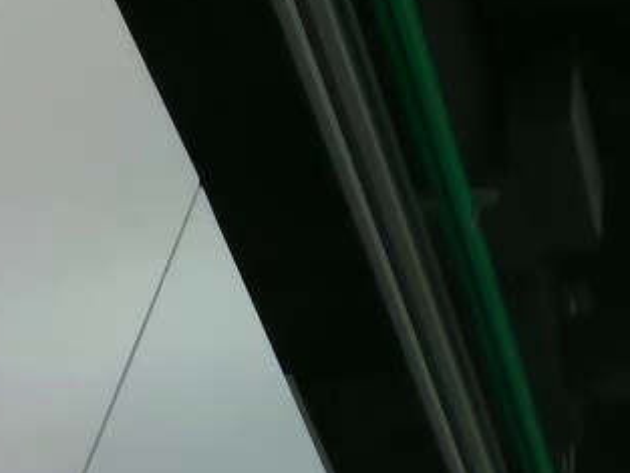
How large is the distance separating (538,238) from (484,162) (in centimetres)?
36.1

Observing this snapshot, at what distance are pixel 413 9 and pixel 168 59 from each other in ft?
1.84

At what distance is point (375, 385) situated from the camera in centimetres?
309.0

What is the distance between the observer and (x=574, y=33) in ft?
10.03

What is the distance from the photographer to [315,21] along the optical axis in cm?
262.6

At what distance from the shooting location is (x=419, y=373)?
3006 mm

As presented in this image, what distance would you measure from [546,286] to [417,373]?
2.072 feet

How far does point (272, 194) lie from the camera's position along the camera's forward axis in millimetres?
2900

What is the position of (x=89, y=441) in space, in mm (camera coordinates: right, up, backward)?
(-141, -128, -757)

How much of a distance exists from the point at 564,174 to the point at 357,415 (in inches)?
32.81

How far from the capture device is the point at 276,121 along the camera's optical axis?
2.79m

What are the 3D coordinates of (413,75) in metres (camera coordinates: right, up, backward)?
(0.224, 0.365, -2.834)

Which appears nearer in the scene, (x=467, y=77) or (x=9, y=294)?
(x=9, y=294)

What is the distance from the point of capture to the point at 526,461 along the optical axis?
3.31m

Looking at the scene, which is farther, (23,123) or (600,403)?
(600,403)

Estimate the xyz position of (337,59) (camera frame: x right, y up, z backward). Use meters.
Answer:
(0.047, 0.377, -2.659)

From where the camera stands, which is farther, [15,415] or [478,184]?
[478,184]

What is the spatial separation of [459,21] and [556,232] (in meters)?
0.68

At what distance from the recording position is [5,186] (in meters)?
0.73

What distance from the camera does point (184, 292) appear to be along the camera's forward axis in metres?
0.94

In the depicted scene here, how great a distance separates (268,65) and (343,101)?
180 mm
